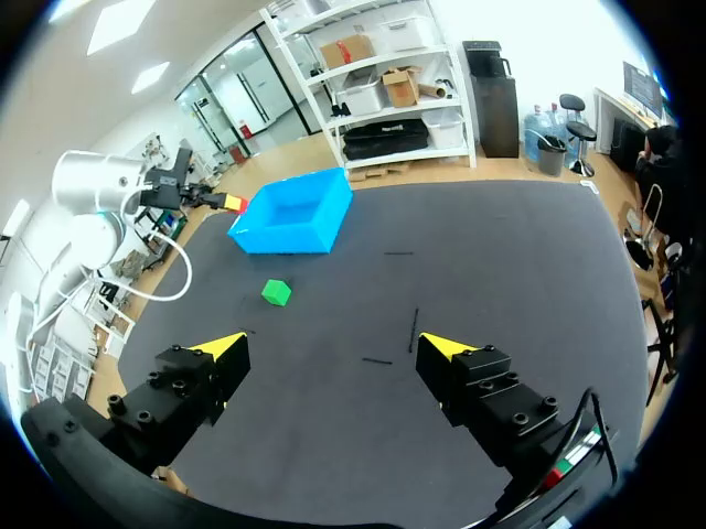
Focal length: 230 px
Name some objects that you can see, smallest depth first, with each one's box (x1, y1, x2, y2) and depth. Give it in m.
- green cube: [261, 279, 291, 306]; 0.352 m
- blue plastic bin: [228, 168, 352, 253]; 0.518 m
- black cabinet: [471, 76, 520, 158]; 1.110 m
- cardboard box: [383, 66, 420, 108]; 1.183 m
- white metal shelf: [327, 96, 461, 129]; 1.271 m
- white plastic storage box: [336, 67, 387, 116]; 1.307 m
- white plastic storage box: [421, 108, 464, 149]; 1.398 m
- white metal shelf: [345, 142, 469, 169]; 1.602 m
- black bag: [343, 119, 428, 160]; 1.736 m

